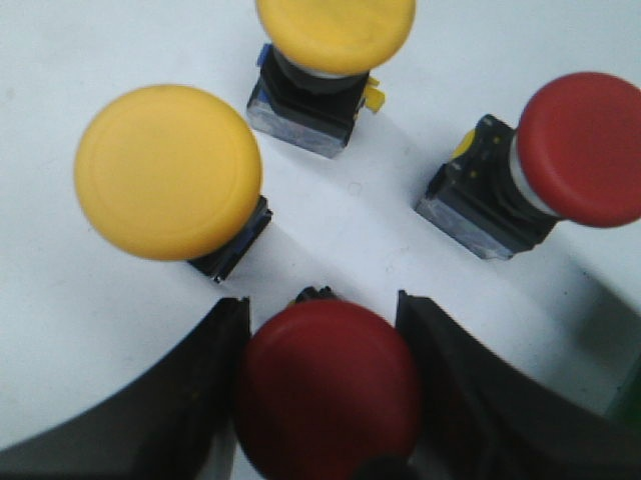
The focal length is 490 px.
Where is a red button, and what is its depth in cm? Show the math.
Location: (579, 125)
Edges: (578, 73), (578, 222)
Size in pixels = 222 − 73 = 149 px
Real size ≈ 3.6 cm
Depth = focal length × real size ÷ size in pixels = 490 × 3.6 ÷ 149 = 11.8 cm
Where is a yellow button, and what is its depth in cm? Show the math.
Location: (170, 172)
Edges: (75, 172), (260, 172)
Size in pixels = 260 − 75 = 185 px
Real size ≈ 3.7 cm
Depth = focal length × real size ÷ size in pixels = 490 × 3.7 ÷ 185 = 9.8 cm
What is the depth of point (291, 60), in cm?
11.5
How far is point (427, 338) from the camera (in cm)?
10.4
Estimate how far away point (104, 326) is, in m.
0.165
